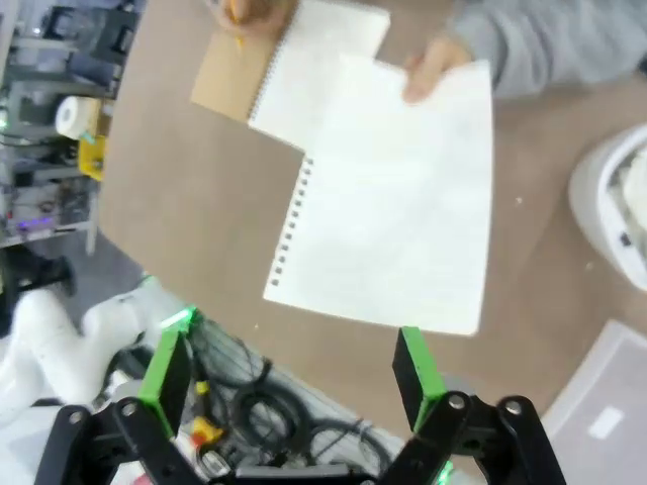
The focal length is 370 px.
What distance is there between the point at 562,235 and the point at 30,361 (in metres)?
0.89

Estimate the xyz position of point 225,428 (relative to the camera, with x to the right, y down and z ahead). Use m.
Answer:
(-0.260, 0.476, 0.874)

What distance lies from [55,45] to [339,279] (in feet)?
6.26

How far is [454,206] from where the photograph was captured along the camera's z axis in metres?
0.23

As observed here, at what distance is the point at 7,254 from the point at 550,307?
315.1 centimetres

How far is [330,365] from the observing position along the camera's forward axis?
52.6 centimetres

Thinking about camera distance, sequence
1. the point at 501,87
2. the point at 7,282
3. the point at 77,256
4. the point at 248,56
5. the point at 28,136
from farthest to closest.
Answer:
the point at 77,256 → the point at 7,282 → the point at 28,136 → the point at 248,56 → the point at 501,87

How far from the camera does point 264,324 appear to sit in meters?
0.57

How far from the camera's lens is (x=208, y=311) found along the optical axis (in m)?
0.62

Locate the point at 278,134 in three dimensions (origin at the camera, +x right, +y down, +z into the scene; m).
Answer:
(-0.063, -0.158, 0.487)

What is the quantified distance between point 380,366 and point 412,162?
32.5cm

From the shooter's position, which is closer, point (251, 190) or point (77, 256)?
point (251, 190)

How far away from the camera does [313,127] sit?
1.514 ft

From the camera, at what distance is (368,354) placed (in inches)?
19.36

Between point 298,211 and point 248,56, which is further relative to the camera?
point 248,56

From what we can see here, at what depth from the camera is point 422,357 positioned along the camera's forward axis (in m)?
0.12

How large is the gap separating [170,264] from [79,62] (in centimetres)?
223.4

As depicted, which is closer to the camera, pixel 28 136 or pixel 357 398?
pixel 357 398

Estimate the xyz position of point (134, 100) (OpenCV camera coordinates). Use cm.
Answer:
(-37.3, -29.4, 61.8)

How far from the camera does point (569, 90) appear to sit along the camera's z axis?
1.035ft

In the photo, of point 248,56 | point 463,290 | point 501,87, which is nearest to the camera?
point 463,290

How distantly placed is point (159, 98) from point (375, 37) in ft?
1.34

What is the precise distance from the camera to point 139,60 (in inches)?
23.55
